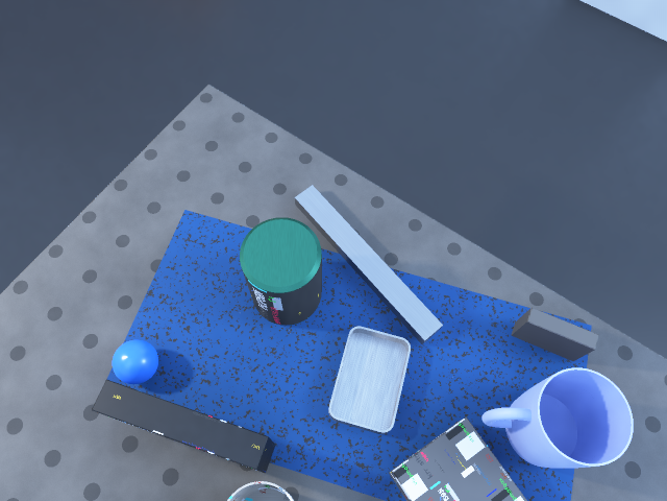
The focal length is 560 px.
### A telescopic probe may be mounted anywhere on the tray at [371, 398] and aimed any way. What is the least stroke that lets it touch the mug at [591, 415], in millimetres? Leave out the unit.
78

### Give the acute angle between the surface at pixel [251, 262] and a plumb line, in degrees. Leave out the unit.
89

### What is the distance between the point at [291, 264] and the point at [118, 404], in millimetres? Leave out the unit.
188

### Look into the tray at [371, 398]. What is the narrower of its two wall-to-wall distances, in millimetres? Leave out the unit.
60

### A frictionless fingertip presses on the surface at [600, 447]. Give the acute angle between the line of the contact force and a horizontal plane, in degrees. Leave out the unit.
1

